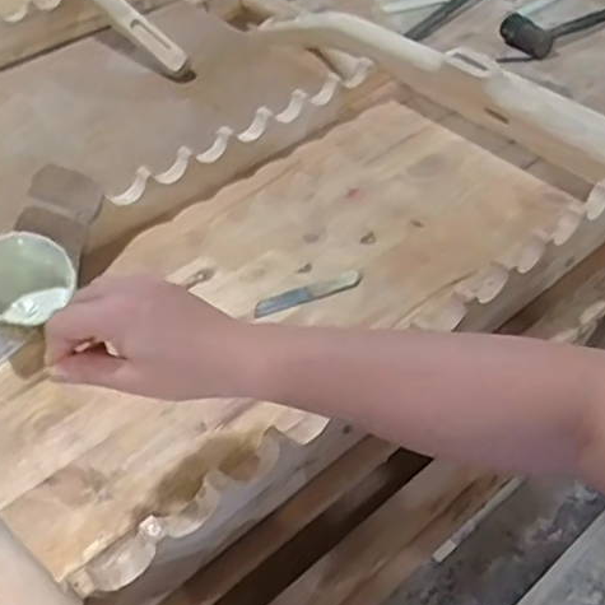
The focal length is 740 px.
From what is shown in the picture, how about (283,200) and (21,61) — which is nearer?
(283,200)

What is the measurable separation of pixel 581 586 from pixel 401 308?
1000mm

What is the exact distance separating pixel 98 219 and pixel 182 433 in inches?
9.50

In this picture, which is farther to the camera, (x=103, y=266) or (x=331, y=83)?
(x=331, y=83)

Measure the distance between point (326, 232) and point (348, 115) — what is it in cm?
21.4

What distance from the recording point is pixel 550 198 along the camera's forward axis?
737 millimetres

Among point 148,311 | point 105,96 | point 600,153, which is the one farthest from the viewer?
point 105,96

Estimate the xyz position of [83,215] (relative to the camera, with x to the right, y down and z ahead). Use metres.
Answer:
(-0.200, -0.079, 0.695)

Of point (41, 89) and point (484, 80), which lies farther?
point (41, 89)

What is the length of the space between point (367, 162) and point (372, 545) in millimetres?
401

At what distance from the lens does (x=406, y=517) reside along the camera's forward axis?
0.64 metres

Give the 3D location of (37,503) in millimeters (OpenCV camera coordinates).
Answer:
(-190, 146, 543)

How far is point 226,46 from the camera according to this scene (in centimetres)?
103.6

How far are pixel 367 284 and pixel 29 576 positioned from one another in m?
0.37

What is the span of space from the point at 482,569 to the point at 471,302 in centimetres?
26.2

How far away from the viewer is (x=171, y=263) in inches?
28.22

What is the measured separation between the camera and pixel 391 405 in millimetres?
405

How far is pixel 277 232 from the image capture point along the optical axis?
0.73 metres

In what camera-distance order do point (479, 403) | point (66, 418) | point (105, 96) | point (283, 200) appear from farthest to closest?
point (105, 96) → point (283, 200) → point (66, 418) → point (479, 403)

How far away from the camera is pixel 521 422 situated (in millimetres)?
378

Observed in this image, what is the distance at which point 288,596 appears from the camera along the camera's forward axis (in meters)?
0.59

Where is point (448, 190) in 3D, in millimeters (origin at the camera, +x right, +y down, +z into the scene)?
(151, -115, 752)

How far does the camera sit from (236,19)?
1.32 m
